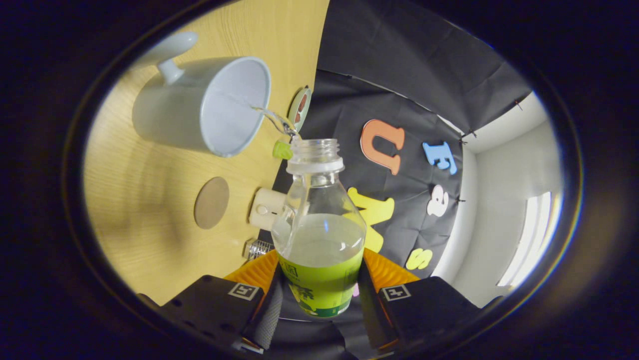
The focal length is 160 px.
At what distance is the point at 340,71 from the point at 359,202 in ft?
3.062

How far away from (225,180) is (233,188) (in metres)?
0.047

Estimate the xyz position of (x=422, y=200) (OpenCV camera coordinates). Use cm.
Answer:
(61.1, 12.5, 86.5)

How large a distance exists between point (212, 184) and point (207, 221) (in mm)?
75

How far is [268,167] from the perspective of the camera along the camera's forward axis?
54.4 centimetres

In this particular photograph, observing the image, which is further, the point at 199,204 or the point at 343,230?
the point at 199,204

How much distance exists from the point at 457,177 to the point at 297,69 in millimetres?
1341

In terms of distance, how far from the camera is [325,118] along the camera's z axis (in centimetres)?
78.4

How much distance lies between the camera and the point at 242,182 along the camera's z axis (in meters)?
0.357

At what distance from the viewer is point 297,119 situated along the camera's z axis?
629 mm

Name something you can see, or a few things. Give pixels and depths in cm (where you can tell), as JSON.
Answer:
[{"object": "wooden table", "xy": [150, 240]}, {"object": "cup", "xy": [199, 108]}, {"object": "bottle", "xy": [319, 235], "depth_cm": 9.1}]

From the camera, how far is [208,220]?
0.220 metres

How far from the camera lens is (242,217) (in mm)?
405

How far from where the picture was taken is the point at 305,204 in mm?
96

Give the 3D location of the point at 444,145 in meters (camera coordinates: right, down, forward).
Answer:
(0.936, -0.339, 0.954)

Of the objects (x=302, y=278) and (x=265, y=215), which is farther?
(x=265, y=215)

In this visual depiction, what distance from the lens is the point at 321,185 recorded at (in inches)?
3.89

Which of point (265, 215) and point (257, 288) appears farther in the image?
point (265, 215)
